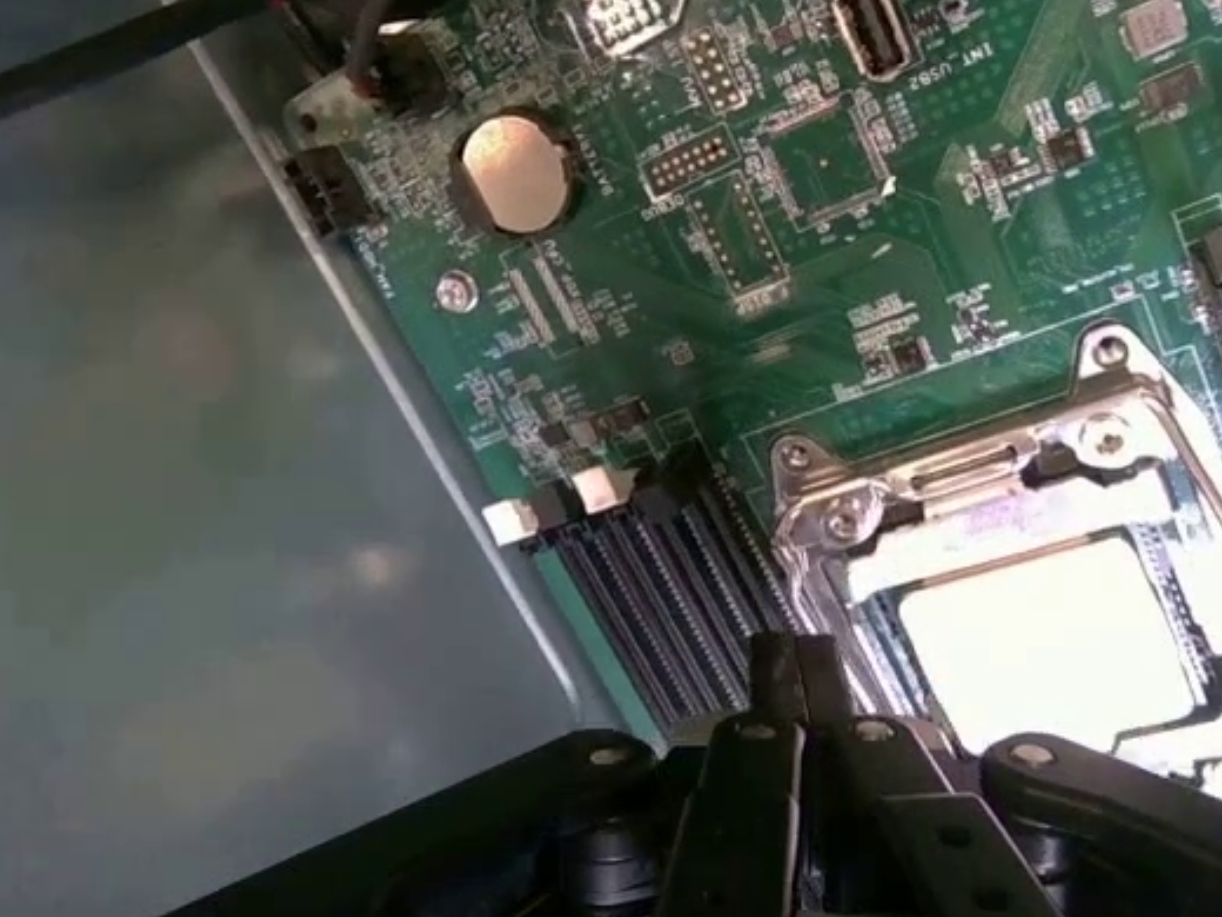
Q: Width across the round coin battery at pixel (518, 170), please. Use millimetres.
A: roughly 21 millimetres
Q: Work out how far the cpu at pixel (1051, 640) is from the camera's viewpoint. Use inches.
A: roughly 6.3 inches
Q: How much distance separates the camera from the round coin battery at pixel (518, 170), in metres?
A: roughly 0.156 metres
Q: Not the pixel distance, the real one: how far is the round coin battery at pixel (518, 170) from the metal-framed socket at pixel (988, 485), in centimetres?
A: roughly 9.5 centimetres
